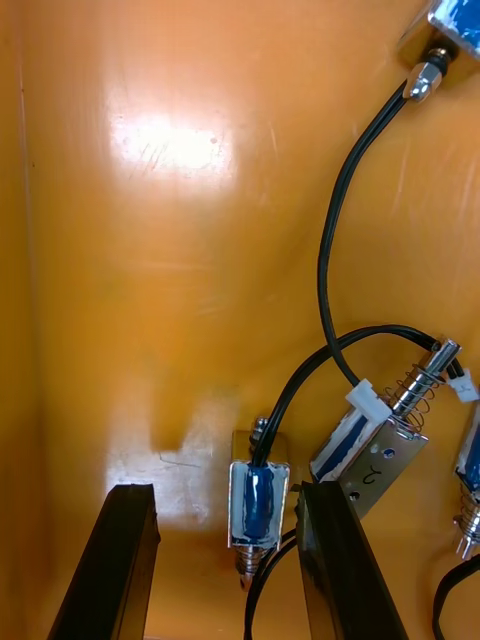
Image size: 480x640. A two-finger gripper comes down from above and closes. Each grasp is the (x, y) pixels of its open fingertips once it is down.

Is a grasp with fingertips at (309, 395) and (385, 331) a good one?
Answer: Yes

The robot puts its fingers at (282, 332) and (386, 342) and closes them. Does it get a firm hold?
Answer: Yes

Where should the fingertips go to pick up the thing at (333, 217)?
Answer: [[284, 305], [380, 309]]

